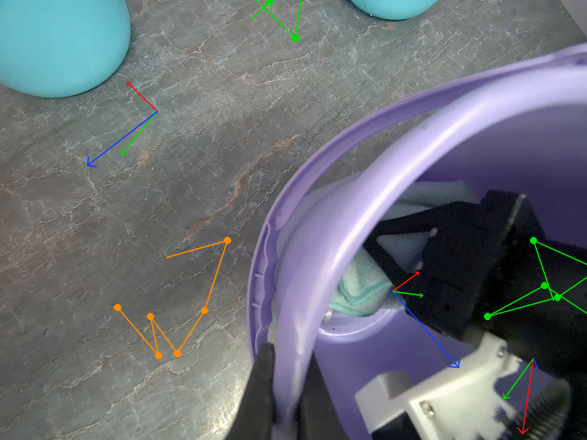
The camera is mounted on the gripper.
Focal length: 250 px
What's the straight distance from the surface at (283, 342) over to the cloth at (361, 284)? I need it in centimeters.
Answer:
~11.9 centimetres.
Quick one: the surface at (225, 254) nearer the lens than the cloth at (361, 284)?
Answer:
No.
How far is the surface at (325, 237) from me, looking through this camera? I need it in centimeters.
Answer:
~7.1 centimetres.
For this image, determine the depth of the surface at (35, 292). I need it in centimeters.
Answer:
~23.7 centimetres.
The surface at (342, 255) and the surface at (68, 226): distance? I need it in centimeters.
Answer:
~31.7 centimetres.
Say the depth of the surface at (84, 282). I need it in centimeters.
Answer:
~24.6 centimetres.
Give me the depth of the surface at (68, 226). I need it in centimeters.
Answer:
~25.3 centimetres.
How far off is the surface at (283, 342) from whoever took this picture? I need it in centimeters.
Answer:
~7.3 centimetres.
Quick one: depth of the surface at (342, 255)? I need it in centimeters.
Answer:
~6.9 centimetres.
